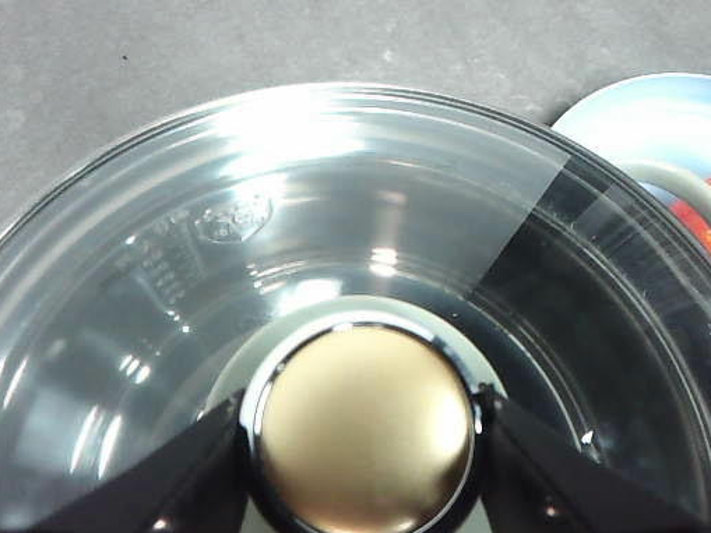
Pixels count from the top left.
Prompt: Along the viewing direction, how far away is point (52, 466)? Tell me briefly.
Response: Point (52, 466) appears at a camera distance of 0.203 meters.

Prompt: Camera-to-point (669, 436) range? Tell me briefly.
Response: In camera coordinates, point (669, 436) has a depth of 0.195 meters.

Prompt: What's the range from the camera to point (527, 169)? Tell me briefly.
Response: Point (527, 169) lies at roughly 0.211 meters from the camera.

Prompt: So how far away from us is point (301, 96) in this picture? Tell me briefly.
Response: The distance from the camera to point (301, 96) is 0.210 meters.

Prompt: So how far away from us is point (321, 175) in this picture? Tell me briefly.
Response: The distance between the lens and point (321, 175) is 0.218 meters.

